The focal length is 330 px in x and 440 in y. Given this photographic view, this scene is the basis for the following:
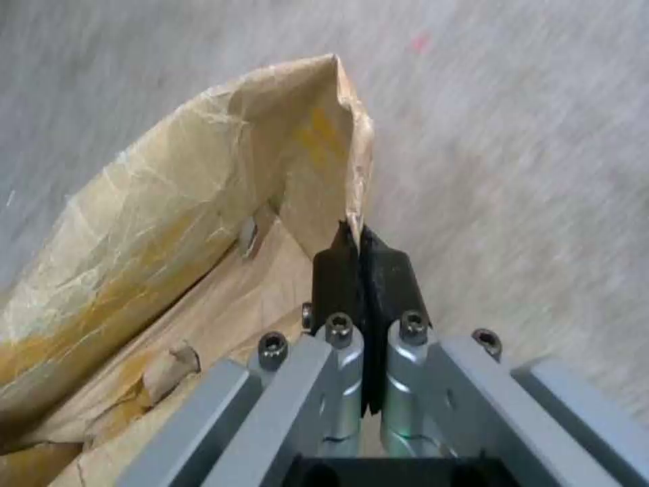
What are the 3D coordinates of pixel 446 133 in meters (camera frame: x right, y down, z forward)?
(0.074, -0.052, 0.202)

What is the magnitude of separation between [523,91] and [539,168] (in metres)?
0.042

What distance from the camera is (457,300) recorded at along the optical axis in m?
0.176

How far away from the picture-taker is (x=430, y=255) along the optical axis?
7.17 inches

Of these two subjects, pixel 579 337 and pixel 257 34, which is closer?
pixel 579 337

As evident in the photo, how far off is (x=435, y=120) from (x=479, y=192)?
0.043 m

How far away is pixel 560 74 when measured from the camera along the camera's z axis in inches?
8.54

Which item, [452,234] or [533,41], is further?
[533,41]

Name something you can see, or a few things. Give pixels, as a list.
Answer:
- paper bag (170,223)

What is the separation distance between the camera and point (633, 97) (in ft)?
0.700

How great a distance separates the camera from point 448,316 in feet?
0.569

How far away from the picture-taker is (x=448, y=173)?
195 millimetres

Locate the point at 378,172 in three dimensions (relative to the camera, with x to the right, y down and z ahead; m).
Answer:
(0.031, -0.033, 0.194)

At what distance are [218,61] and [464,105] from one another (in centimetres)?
15.8

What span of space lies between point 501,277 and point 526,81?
0.106 metres

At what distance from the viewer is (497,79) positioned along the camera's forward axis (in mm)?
214

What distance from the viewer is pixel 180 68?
0.209 meters
